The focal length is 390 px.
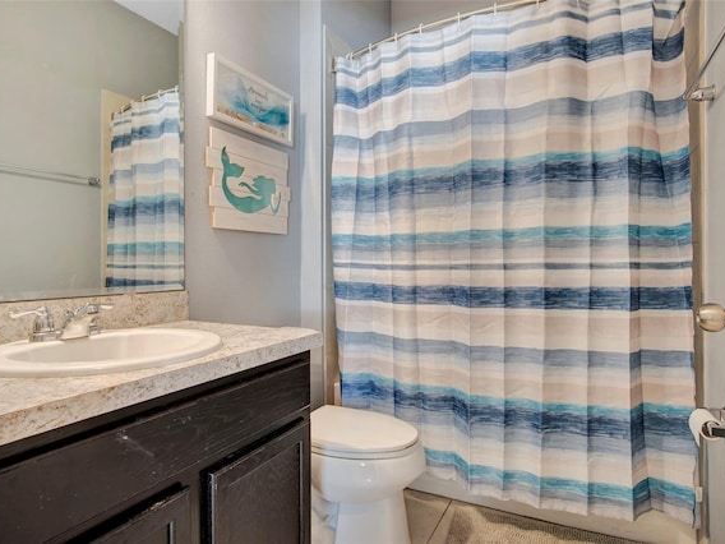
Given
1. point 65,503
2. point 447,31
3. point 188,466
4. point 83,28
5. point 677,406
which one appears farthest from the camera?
point 447,31

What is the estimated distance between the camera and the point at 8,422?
47cm

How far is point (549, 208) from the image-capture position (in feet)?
4.53

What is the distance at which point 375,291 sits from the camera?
171cm

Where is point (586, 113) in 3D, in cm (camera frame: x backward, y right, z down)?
(-135, 80, -56)

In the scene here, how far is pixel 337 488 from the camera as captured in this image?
48.9 inches

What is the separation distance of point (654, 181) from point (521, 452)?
1077mm

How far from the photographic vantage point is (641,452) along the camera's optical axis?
1.32 metres

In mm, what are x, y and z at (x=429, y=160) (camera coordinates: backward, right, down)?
(-1582, 278, -461)

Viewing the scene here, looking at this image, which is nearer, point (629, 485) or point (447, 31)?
point (629, 485)

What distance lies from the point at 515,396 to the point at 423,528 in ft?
2.25

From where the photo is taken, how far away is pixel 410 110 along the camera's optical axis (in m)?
1.61

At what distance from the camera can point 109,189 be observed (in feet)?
3.61

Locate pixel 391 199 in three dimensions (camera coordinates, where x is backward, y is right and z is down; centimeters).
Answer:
(-166, 13, -31)

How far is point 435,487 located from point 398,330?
0.79 meters

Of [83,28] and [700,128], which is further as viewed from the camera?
[700,128]

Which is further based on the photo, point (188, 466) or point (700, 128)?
point (700, 128)

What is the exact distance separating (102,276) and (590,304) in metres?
1.54

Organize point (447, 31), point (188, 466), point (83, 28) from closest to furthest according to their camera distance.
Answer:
1. point (188, 466)
2. point (83, 28)
3. point (447, 31)

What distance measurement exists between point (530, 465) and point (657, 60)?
4.90 feet

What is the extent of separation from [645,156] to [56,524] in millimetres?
1719

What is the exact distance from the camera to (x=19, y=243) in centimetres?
93

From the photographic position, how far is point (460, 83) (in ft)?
4.97
